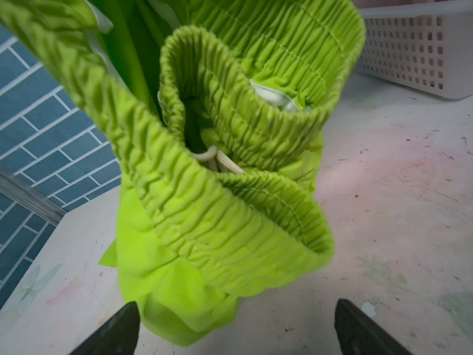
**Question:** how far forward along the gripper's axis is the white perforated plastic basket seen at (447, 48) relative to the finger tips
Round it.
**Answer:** Looks like 18 cm.

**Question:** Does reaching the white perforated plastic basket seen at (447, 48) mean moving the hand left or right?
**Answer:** For the white perforated plastic basket seen at (447, 48), it's right.

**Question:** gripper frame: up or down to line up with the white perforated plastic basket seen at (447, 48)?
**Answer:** To aim directly at the white perforated plastic basket seen at (447, 48), the end effector must shift, in its own frame, up.

